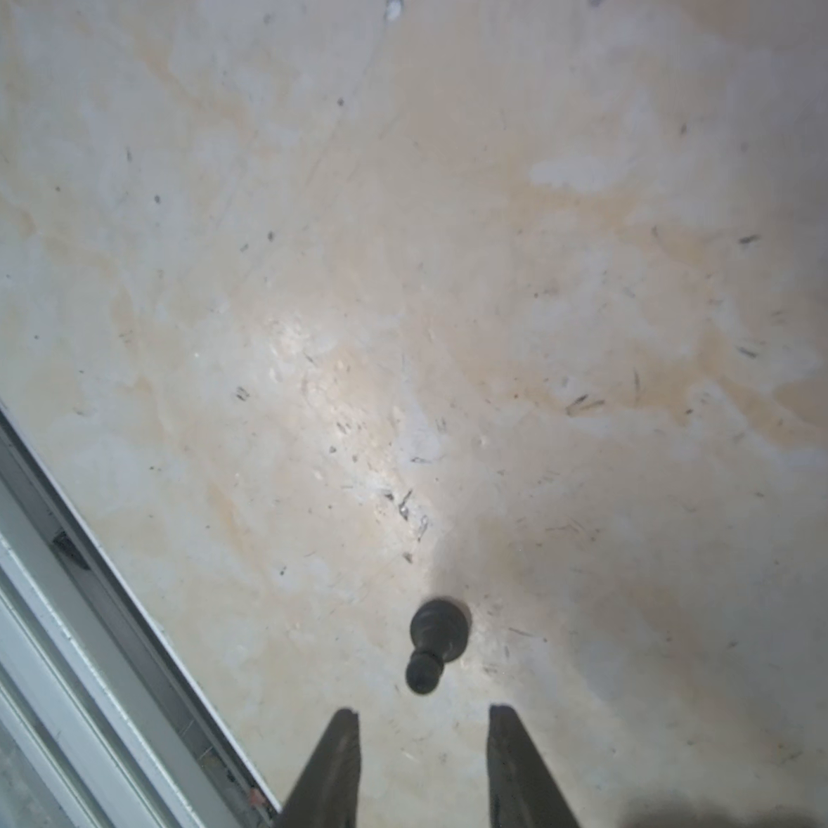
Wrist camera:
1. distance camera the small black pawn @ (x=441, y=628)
That's 0.12m.
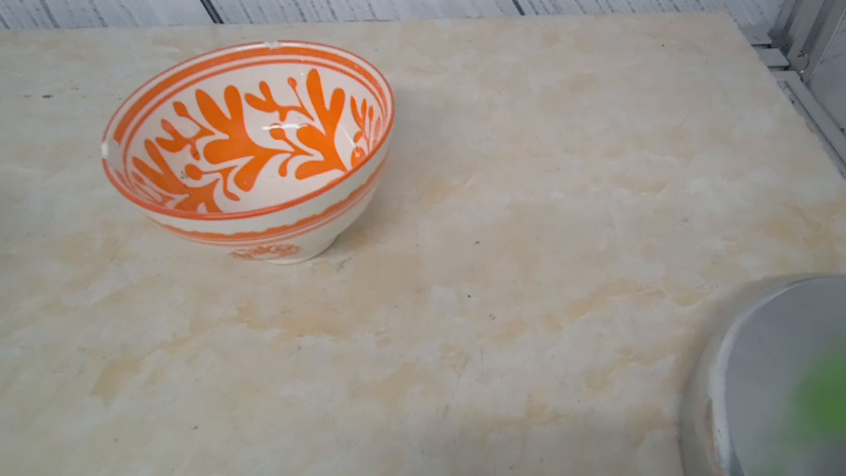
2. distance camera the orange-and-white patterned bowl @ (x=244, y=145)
That's 0.25m.
